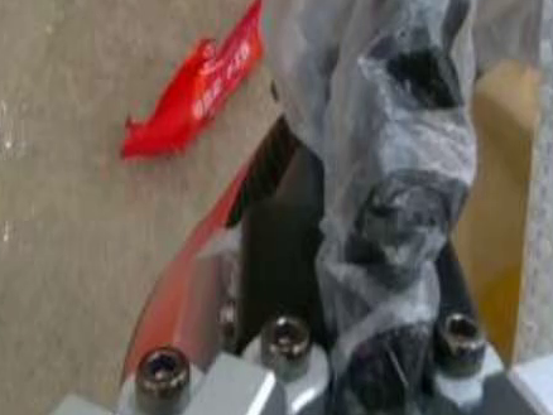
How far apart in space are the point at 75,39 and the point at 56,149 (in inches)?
3.86

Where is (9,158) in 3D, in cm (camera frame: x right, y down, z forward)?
(-23.6, -3.3, 54.4)

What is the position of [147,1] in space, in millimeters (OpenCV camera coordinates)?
(-138, -164, 653)

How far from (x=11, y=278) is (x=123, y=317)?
0.09 meters

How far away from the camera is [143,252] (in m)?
0.55

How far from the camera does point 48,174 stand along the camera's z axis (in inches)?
21.59

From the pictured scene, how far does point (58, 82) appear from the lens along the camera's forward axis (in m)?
0.59

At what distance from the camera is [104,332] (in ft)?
1.68

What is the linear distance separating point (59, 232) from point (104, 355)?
91mm

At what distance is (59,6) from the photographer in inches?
24.29

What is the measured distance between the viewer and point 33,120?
0.56m

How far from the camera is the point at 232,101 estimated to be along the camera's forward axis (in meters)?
0.63

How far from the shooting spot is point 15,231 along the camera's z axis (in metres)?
0.52

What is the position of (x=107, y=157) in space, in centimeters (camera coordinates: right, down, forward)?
(-15.7, -3.6, 57.3)

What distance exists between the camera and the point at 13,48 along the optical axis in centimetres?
58.5
